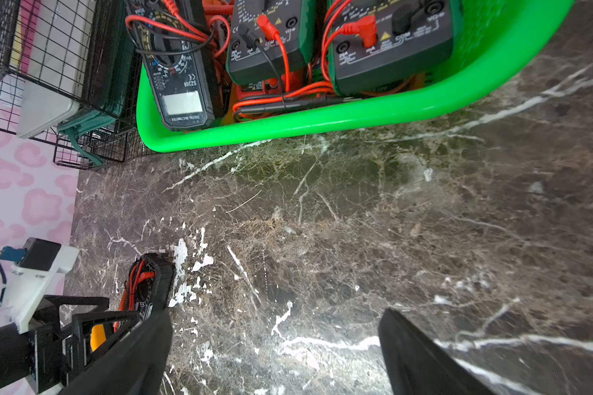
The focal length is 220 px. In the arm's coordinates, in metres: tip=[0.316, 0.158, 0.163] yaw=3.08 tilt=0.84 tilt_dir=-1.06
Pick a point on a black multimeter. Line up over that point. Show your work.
Black multimeter: pixel (183, 77)
Spot straight below the gripper: (353, 282)
Offset right in the image ≈ -0.115 m
Offset up in the image ≈ 0.176 m
Image right, in the arm's axes = (cos(yaw), sin(yaw)) = (cos(3.08), sin(3.08)) = (-0.998, 0.062)
Image up, in the arm's axes = (-sin(yaw), cos(yaw)) = (-0.062, -0.998)
Move = offset right × image right + offset up × image up = -0.115 × (-0.998, 0.062) + 0.176 × (-0.062, -0.998) = (0.104, -0.183) m
New position = tip + move = (0.316, 0.158) + (0.104, -0.183) = (0.420, -0.025) m
Distance to move = √(0.104² + (-0.183)²) = 0.210 m
Lined up already (within 0.02 m)? 0.210 ≥ 0.02, so no
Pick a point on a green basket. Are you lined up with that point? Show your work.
Green basket: pixel (508, 28)
Spot straight below the gripper: (353, 282)
Offset right in the image ≈ 0.106 m
Offset up in the image ≈ 0.134 m
Image right, in the arm's axes = (cos(yaw), sin(yaw)) = (cos(3.08), sin(3.08)) = (-0.998, 0.062)
Image up, in the arm's axes = (-sin(yaw), cos(yaw)) = (-0.062, -0.998)
Move = offset right × image right + offset up × image up = 0.106 × (-0.998, 0.062) + 0.134 × (-0.062, -0.998) = (-0.114, -0.127) m
New position = tip + move = (0.316, 0.158) + (-0.114, -0.127) = (0.202, 0.031) m
Distance to move = √((-0.114)² + (-0.127)²) = 0.171 m
Lined up (within 0.02 m)? 0.171 ≥ 0.02, so no
